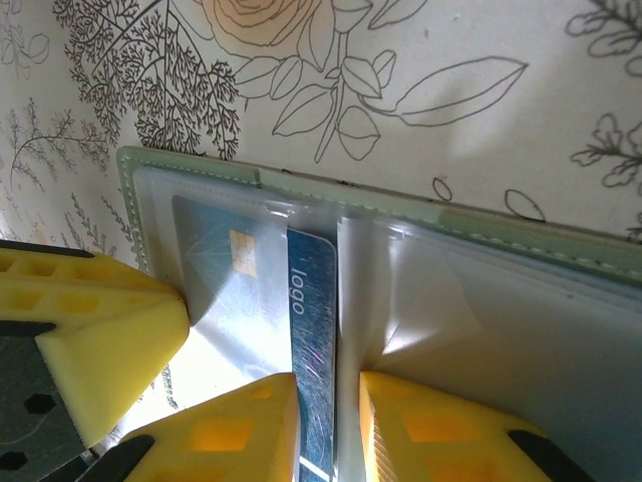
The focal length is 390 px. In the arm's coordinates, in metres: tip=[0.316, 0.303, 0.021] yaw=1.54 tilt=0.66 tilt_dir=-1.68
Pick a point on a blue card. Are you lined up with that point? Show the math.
Blue card: pixel (311, 291)
Spot straight below the gripper: (332, 386)
Error right in the picture ~ -0.006 m
Error up in the picture ~ 0.024 m
Picture right, in the arm's axes = (cos(yaw), sin(yaw)) = (cos(1.54), sin(1.54)) = (0.031, 1.000)
Picture up, in the arm's axes = (-sin(yaw), cos(yaw)) = (-1.000, 0.031)
Move = error right * picture right + error up * picture up = -0.006 * (0.031, 1.000) + 0.024 * (-1.000, 0.031) = (-0.024, -0.005) m
Target = tip + move = (0.316, 0.303) + (-0.024, -0.005) = (0.292, 0.298) m
Length of the move = sqrt((-0.024)**2 + (-0.005)**2) = 0.025 m
Lined up (within 0.02 m)? 0.025 >= 0.02, so no
